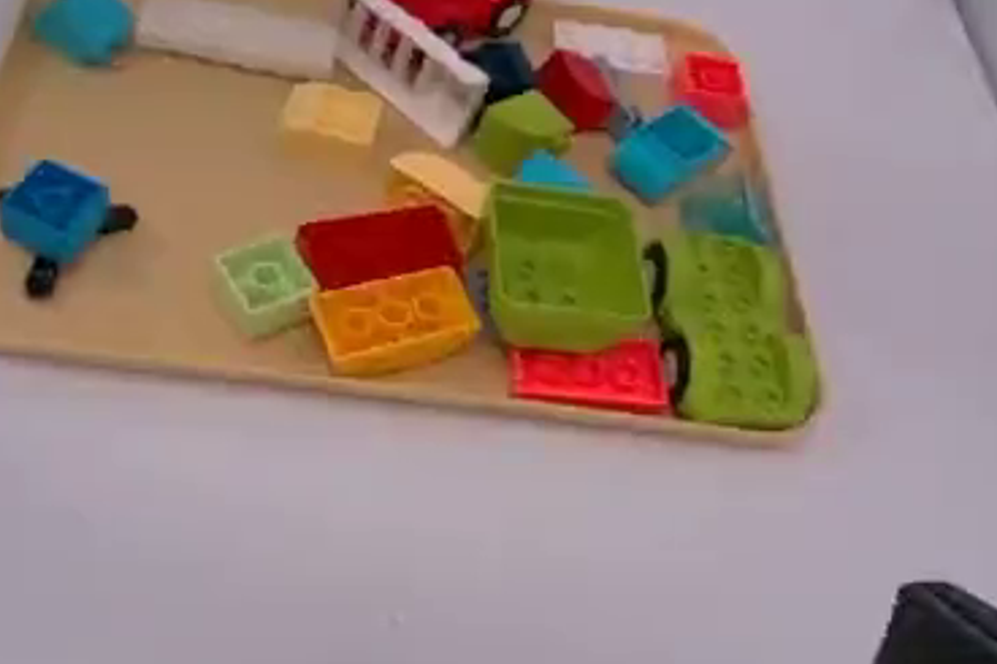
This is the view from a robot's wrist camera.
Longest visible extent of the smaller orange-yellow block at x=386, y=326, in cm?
6.3 cm
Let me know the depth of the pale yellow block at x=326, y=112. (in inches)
19.5 in
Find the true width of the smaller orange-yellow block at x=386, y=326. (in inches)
1.4 in
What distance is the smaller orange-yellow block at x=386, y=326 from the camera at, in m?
0.421 m
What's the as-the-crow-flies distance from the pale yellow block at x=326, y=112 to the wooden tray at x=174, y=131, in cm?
7.1 cm
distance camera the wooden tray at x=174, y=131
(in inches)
19.5 in
